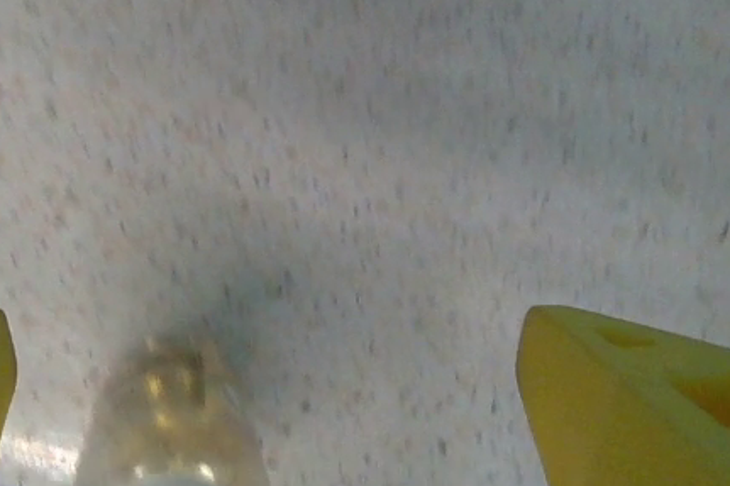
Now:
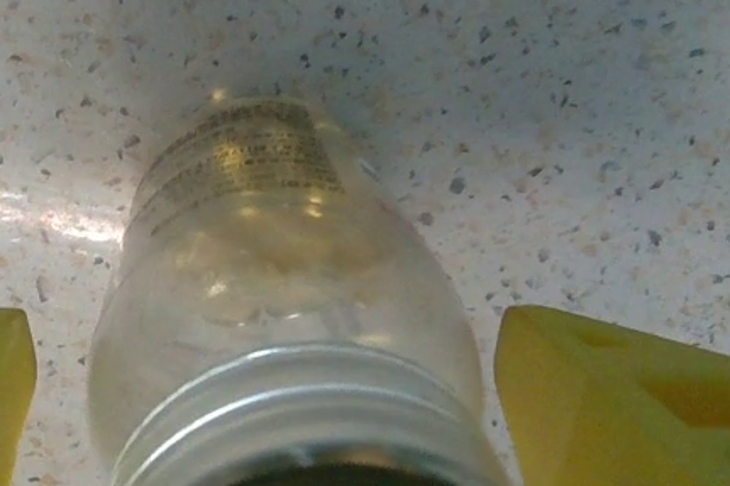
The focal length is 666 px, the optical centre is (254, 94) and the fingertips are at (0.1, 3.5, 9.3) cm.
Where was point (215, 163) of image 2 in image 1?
[143, 390]
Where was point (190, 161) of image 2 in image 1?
[127, 387]
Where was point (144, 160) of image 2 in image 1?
[101, 388]
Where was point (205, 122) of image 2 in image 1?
[140, 363]
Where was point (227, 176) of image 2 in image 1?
[149, 397]
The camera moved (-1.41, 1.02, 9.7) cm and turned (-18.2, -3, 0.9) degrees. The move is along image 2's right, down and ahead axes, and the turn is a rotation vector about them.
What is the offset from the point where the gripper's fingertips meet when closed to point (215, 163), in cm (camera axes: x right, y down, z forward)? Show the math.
Match in image 1: (143, 390)
Lens distortion: small
Without the rotation = (143, 390) rotated by (18.2, 3, -0.9) degrees = (189, 161)
Parallax in x = 189 - 215 = -26 px
Pixels from centre = 189 - 254 = -65 px
Depth = (focal length × move right - pixels from centre × move ahead) / parallax = (666 × (-1.41) - (-65) × 9.7) / (-26) = (-939.06 - (-630.5)) / (-26) = -308.56 / (-26) = 11.9 cm
Right of the camera = (x - centre x) × depth / focal length = (215 - 254) × 11.9 / 666 = -0.7 cm
Down from the camera = (y - centre y) × depth / focal length = (163 - 94) × 11.9 / 666 = 1.2 cm
From the fingertips = (right, down, depth) - fingertips = (-0.7, 1.2, 11.9) - (0.1, 3.5, 9.3) = (-0.8, -2.3, 2.6) cm
Would the fingertips close on that exact spot? no
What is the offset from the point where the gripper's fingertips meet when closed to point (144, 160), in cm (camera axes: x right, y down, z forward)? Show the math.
Match in image 1: (101, 388)
Lens distortion: small
Without the rotation = (101, 388) rotated by (18.2, 3, -0.9) degrees = (151, 160)
Parallax in x = 151 - 144 = 7 px, too small to triangulate
Estimated depth ≈ 13.9 cm
Right of the camera = (x - centre x) × depth / focal length = (144 - 254) × 13.9 / 666 = -2.3 cm
Down from the camera = (y - centre y) × depth / focal length = (160 - 94) × 13.9 / 666 = 1.4 cm
From the fingertips = (right, down, depth) - fingertips = (-2.3, 1.4, 13.9) - (0.1, 3.5, 9.3) = (-2.4, -2.1, 4.6) cm
Would the fingertips close on that exact spot? no
